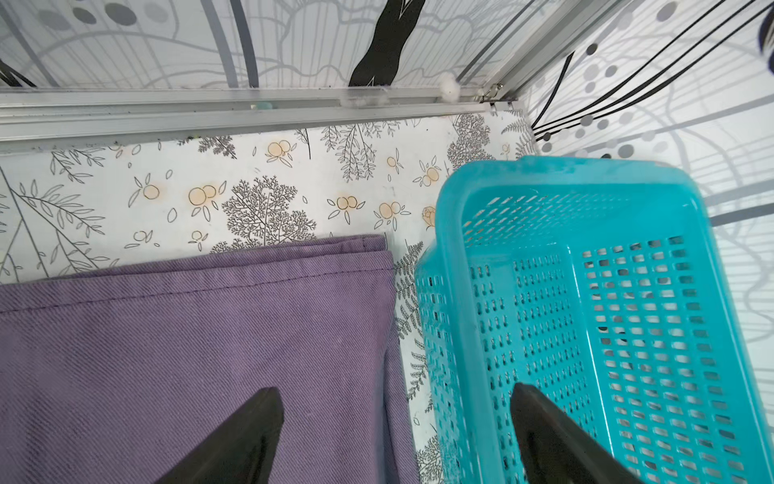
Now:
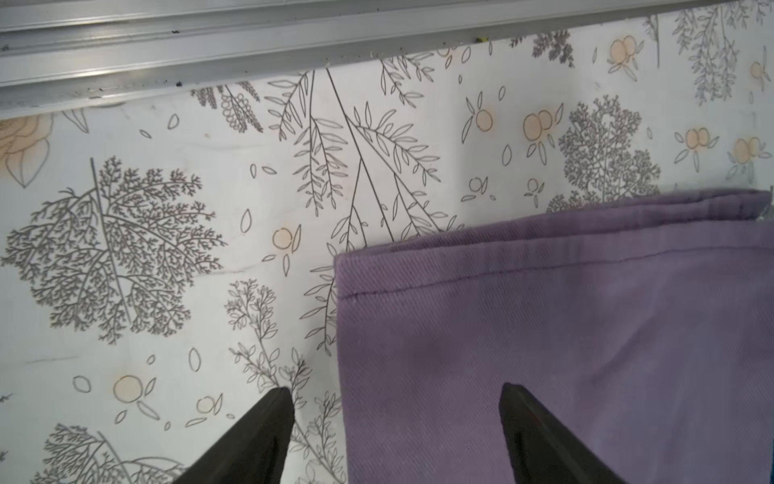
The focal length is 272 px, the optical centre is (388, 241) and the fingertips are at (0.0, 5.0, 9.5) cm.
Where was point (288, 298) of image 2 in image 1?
out of view
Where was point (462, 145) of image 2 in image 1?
[128, 208]
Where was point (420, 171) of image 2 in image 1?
[84, 227]
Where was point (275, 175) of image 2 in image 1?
out of view
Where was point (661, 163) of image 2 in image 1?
[316, 219]
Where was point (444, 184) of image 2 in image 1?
[107, 236]
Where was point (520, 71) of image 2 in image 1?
[187, 160]
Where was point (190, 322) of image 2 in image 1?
out of view
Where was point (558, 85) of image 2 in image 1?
[221, 169]
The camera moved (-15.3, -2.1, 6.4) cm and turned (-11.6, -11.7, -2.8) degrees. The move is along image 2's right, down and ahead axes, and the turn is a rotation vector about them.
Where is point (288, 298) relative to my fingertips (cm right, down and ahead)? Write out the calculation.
Match in image 1: out of view, so can't triangulate
Estimated depth: about 10.9 cm
Right of the camera: about -4.0 cm
Down from the camera: about 2.1 cm
From the fingertips = (right, down, depth) - fingertips = (-4.0, 2.1, 10.9) - (0.0, 5.0, 9.5) = (-4.0, -2.9, 1.4) cm
Would closing now pinch that exact spot? no
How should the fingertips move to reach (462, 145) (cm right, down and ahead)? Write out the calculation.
Match in image 1: (128, 208)
Lens distortion: small
Corrected for the turn = (128, 208) rotated by (11.6, 11.7, 2.8) degrees = (212, 149)
Disparity in x = 212 - 462 = -250 px
Pixels from centre = 212 - 388 = -176 px
Depth = (focal length * move right - pixels from centre * move ahead) / disparity = (272 * (-15.3) - (-176) * 6.4) / (-250) = (-4161.6 - (-1126.4)) / (-250) = -3035.2 / (-250) = 12.1 cm
Right of the camera: about 3.3 cm
Down from the camera: about -4.0 cm
From the fingertips = (right, down, depth) - fingertips = (3.3, -4.0, 12.1) - (0.0, 5.0, 9.5) = (3.3, -9.0, 2.6) cm
Would closing now pinch that exact spot? no
